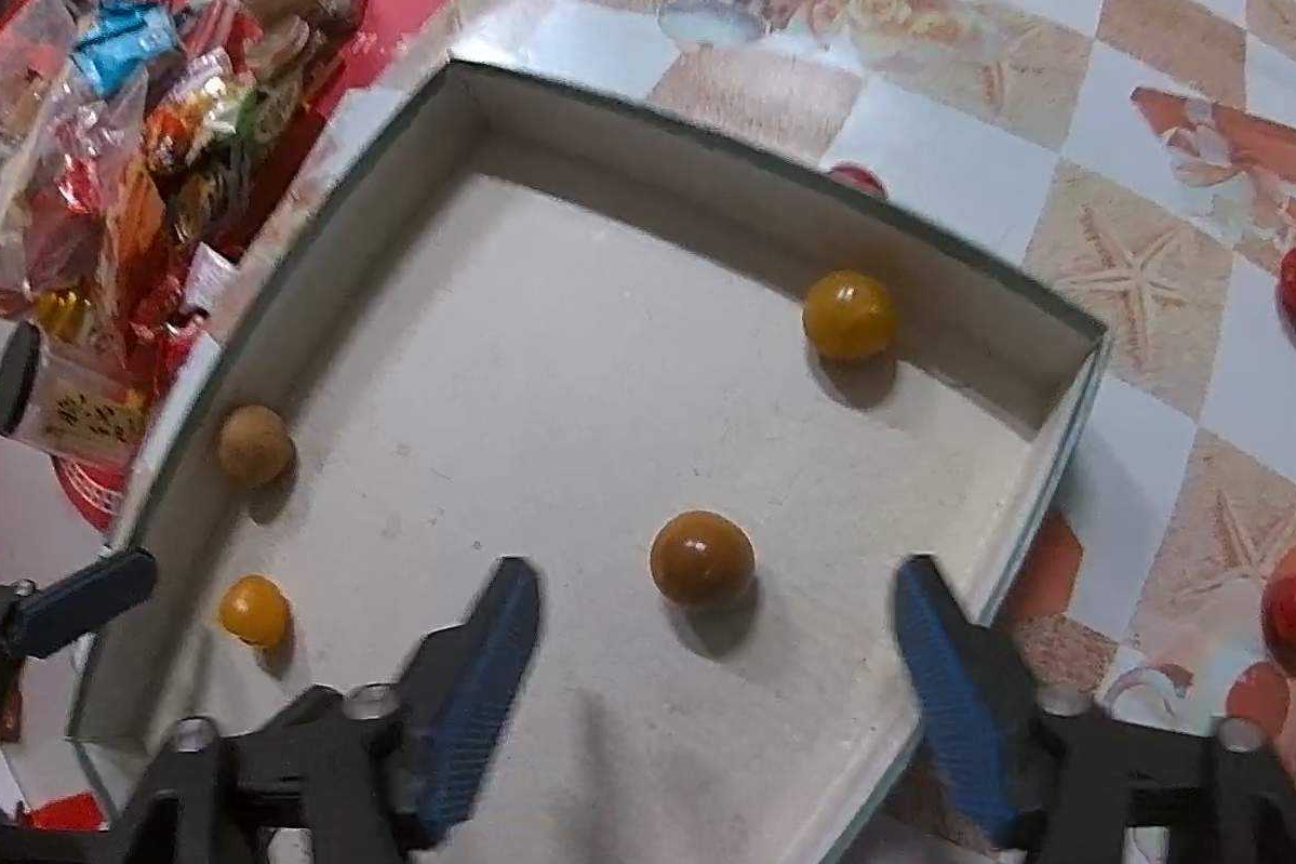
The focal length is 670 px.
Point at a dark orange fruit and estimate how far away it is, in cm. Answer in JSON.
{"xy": [702, 558], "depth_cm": 13.8}
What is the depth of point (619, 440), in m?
0.169
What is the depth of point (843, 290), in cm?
15.3
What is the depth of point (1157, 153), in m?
0.172
